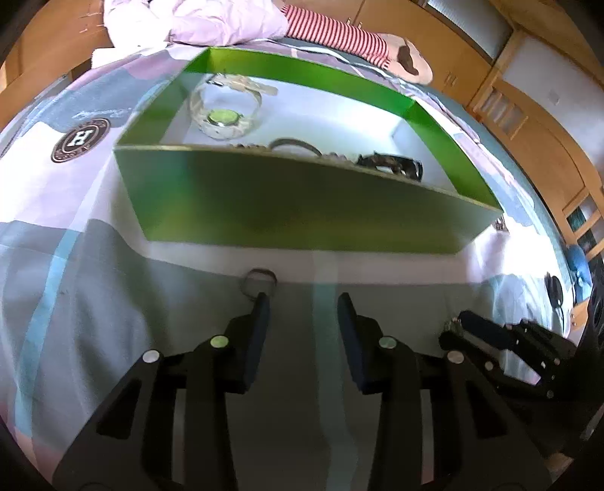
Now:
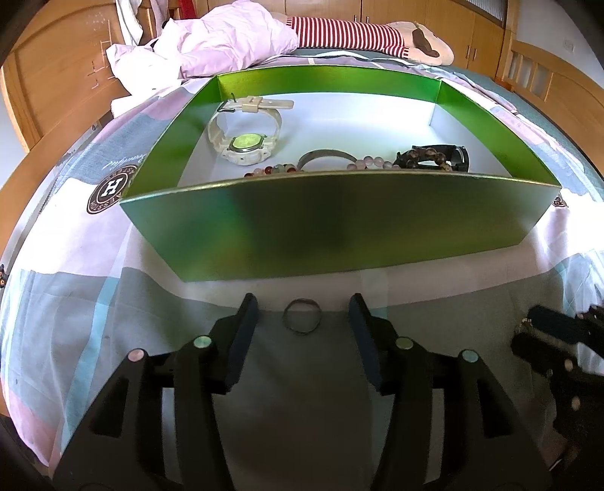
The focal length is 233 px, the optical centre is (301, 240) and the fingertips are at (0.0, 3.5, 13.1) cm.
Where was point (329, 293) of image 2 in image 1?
[283, 266]
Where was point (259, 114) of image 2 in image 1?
[244, 93]
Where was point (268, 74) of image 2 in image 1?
[256, 57]
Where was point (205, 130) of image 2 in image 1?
[188, 97]
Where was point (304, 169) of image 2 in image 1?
[272, 153]
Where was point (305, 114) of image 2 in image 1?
[281, 102]
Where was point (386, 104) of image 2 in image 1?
[357, 109]
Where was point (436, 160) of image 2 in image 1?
[393, 168]
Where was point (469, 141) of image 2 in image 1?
[426, 158]
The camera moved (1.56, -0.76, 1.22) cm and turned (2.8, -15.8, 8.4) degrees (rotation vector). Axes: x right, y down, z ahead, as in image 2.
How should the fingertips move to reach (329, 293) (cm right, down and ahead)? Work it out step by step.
Match in image 1: (283, 266)
Lens distortion: small
With the camera's turn undone = (283, 266) rotated by (-2.8, 15.8, -8.4) degrees = (353, 276)
Shift in x = 353 − 329 = 24 px
Pixels from centre = 353 − 301 = 52 px
Depth = (focal length × move right − pixels from centre × move ahead) / shift = (233 × 1.56 − 52 × 1.22) / 24 = (363.48 − 63.44) / 24 = 300.04 / 24 = 12.5 cm
Right of the camera = (x − centre x) × depth / focal length = (329 − 301) × 12.5 / 233 = 1.5 cm
Down from the camera = (y − centre y) × depth / focal length = (293 − 240) × 12.5 / 233 = 2.8 cm
From the fingertips = (right, down, depth) − fingertips = (1.5, 2.8, 12.5) − (0.0, 3.5, 13.1) = (1.5, -0.7, -0.6) cm
Is that point where the fingertips would close? yes
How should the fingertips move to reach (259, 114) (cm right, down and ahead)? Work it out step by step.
Match in image 1: (244, 93)
Lens distortion: too large to triangulate
Depth by eye ≈ 23.3 cm
Right of the camera ≈ -4.8 cm
Down from the camera ≈ -14.3 cm
From the fingertips = (right, down, depth) − fingertips = (-4.8, -14.3, 23.3) − (0.0, 3.5, 13.1) = (-4.8, -17.8, 10.2) cm
Is that point where the fingertips would close? no
